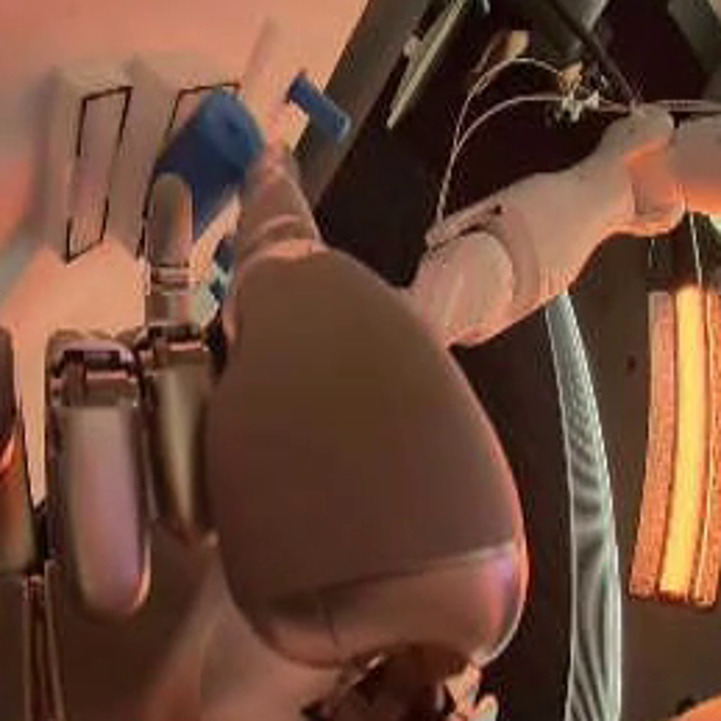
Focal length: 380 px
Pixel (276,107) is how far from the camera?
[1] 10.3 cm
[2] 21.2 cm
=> [2]
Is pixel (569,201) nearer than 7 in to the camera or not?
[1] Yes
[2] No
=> [2]
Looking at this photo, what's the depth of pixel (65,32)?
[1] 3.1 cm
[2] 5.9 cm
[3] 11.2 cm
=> [2]
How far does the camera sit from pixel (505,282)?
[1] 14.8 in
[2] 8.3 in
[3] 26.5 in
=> [1]
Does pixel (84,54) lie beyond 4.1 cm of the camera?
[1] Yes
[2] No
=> [1]
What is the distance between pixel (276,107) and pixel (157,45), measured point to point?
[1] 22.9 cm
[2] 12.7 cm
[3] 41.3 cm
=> [2]
